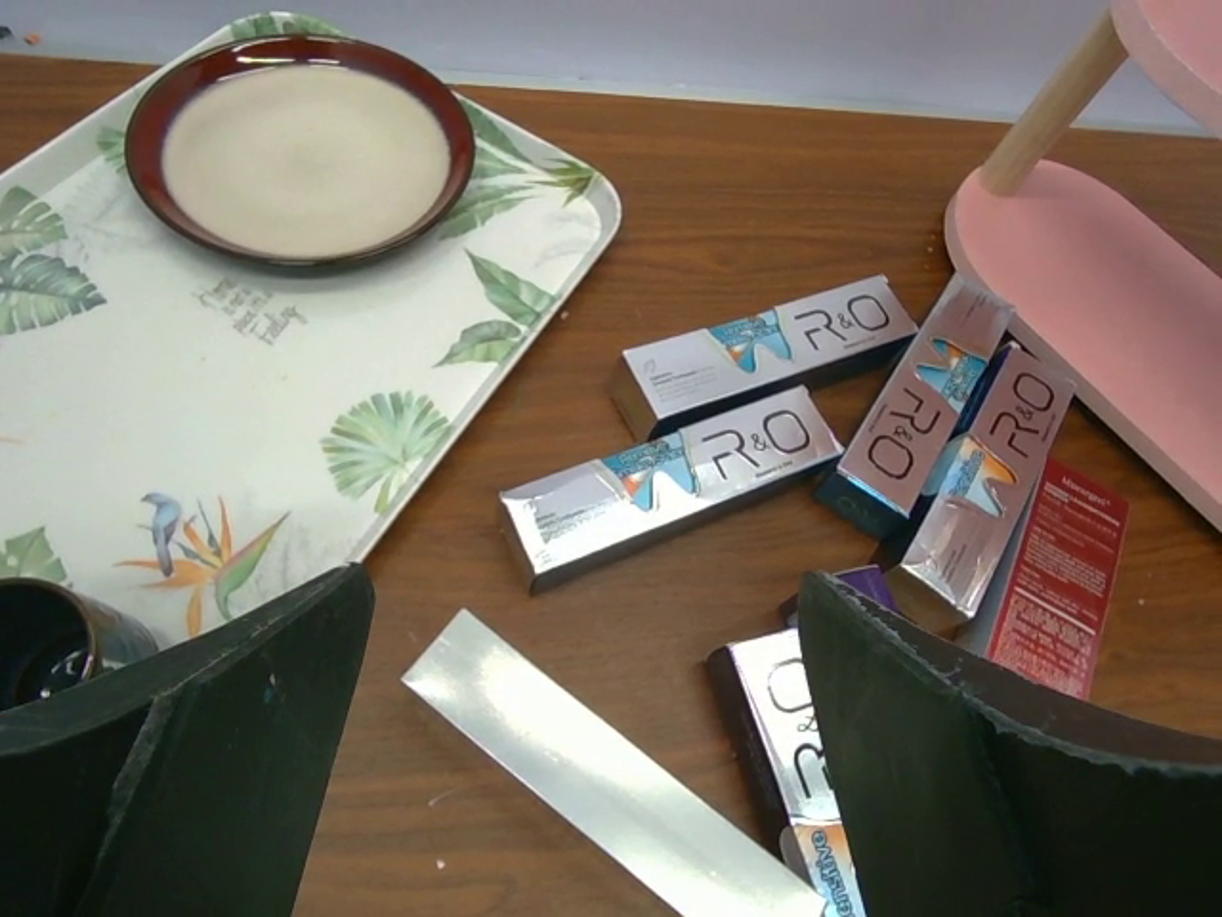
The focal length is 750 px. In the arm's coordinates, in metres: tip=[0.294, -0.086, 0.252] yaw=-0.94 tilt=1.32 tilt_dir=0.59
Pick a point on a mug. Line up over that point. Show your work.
Mug: pixel (62, 639)
Going straight down, the gripper lands at: (532, 724)
Error right in the picture: about -0.203 m
Error up in the picture: about 0.034 m
Picture right, in the arm's axes = (cos(yaw), sin(yaw)) = (cos(-0.94), sin(-0.94)) = (0.590, -0.808)
Picture up, in the arm's axes = (-sin(yaw), cos(yaw)) = (0.808, 0.590)
Move = error right * picture right + error up * picture up = -0.203 * (0.590, -0.808) + 0.034 * (0.808, 0.590) = (-0.092, 0.184) m
New position = tip + move = (0.294, -0.086) + (-0.092, 0.184) = (0.202, 0.098) m
Length of the move = sqrt((-0.092)^2 + 0.184^2) = 0.206 m
Lined up before moving (within 0.02 m)? 0.206 >= 0.02, so no
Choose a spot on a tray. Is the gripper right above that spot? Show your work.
Tray: pixel (222, 425)
Going straight down, the gripper lands at: (532, 724)
Error right in the picture: about -0.170 m
Error up in the picture: about 0.154 m
Picture right, in the arm's axes = (cos(yaw), sin(yaw)) = (cos(-0.94), sin(-0.94)) = (0.590, -0.808)
Picture up, in the arm's axes = (-sin(yaw), cos(yaw)) = (0.808, 0.590)
Move = error right * picture right + error up * picture up = -0.170 * (0.590, -0.808) + 0.154 * (0.808, 0.590) = (0.024, 0.228) m
New position = tip + move = (0.294, -0.086) + (0.024, 0.228) = (0.318, 0.142) m
Length of the move = sqrt(0.024^2 + 0.228^2) = 0.229 m
Lined up (within 0.02 m)? 0.229 >= 0.02, so no
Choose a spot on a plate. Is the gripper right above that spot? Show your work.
Plate: pixel (294, 151)
Going straight down, the gripper lands at: (532, 724)
Error right in the picture: about -0.167 m
Error up in the picture: about 0.346 m
Picture right, in the arm's axes = (cos(yaw), sin(yaw)) = (cos(-0.94), sin(-0.94)) = (0.590, -0.808)
Picture up, in the arm's axes = (-sin(yaw), cos(yaw)) = (0.808, 0.590)
Move = error right * picture right + error up * picture up = -0.167 * (0.590, -0.808) + 0.346 * (0.808, 0.590) = (0.181, 0.339) m
New position = tip + move = (0.294, -0.086) + (0.181, 0.339) = (0.475, 0.253) m
Length of the move = sqrt(0.181^2 + 0.339^2) = 0.384 m
Lined up (within 0.02 m)? 0.384 >= 0.02, so no
